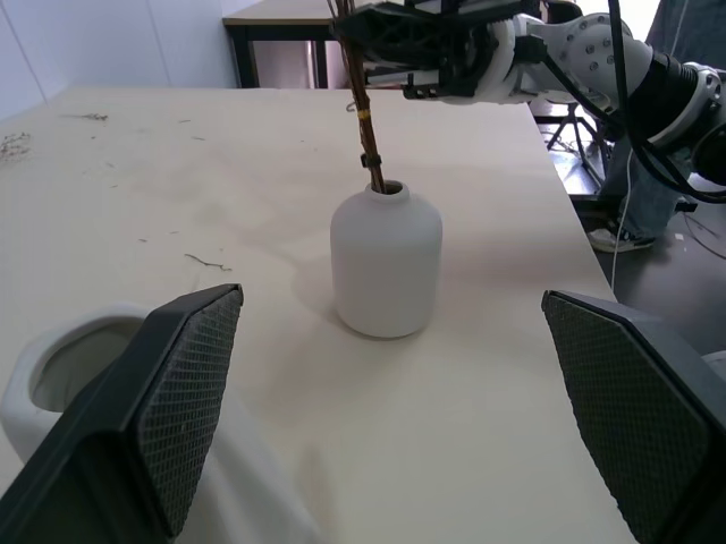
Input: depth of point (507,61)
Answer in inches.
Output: Roughly 11.0 inches.
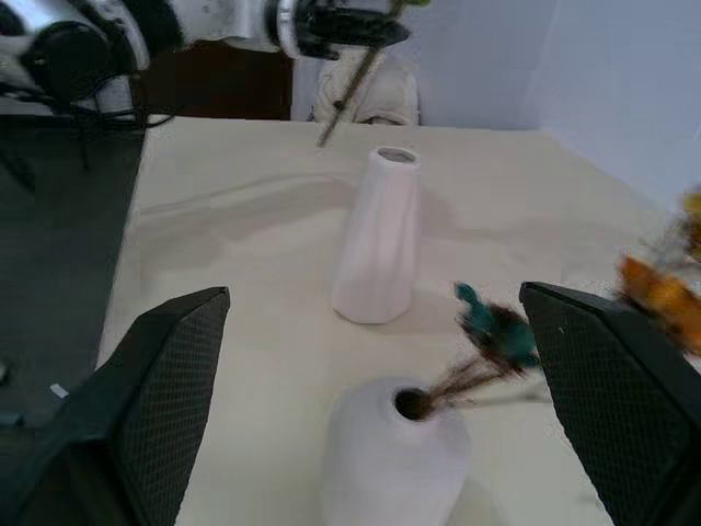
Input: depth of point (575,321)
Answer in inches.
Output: Roughly 3.2 inches.
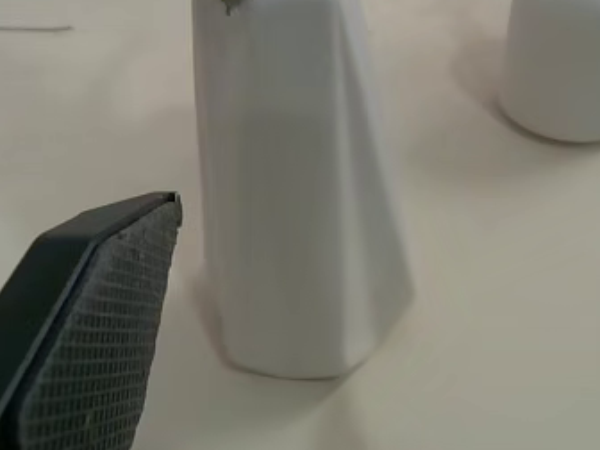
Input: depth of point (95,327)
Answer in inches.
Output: Roughly 2.9 inches.
